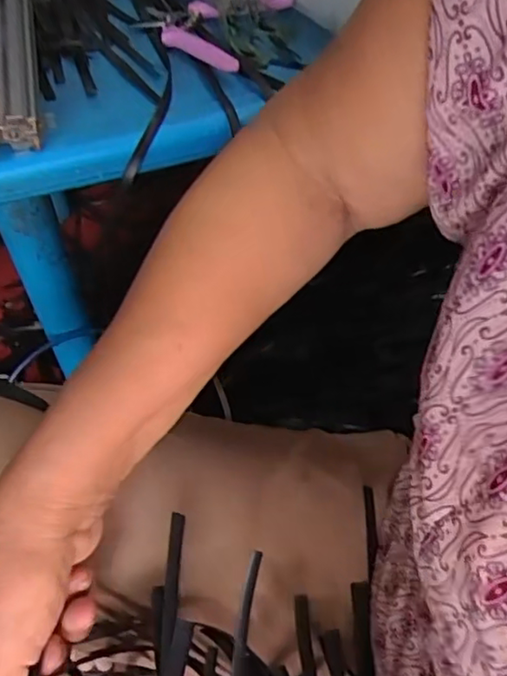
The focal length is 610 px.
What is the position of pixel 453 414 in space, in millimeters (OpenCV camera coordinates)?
(68, 26, 213)

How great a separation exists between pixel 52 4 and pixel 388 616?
1.961 feet

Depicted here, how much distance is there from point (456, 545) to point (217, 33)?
51.4 centimetres

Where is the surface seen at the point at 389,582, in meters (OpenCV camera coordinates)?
(0.073, 0.132, 0.336)

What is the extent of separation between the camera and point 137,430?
27.8 centimetres

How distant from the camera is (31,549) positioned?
0.24 meters

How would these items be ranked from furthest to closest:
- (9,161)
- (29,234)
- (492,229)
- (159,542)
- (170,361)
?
(29,234)
(9,161)
(159,542)
(170,361)
(492,229)

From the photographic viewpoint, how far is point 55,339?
739mm

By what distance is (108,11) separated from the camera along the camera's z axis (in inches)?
23.71

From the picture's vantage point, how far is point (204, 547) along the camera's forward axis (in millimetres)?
344

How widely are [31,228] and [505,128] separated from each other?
492 mm

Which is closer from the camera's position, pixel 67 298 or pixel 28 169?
pixel 28 169

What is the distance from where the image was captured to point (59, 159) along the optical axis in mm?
478

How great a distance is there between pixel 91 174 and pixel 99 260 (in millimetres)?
678

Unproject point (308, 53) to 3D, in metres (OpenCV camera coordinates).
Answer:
(0.049, -0.255, 0.553)

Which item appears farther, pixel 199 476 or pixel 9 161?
pixel 9 161

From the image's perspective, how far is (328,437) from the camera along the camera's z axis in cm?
42.6

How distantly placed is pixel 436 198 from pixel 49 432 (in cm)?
18.0

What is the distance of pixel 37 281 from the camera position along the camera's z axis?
658mm

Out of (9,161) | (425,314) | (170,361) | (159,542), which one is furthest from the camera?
(425,314)

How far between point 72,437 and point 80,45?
44.3cm

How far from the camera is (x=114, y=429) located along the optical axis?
10.39 inches

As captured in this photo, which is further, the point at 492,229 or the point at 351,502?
the point at 351,502
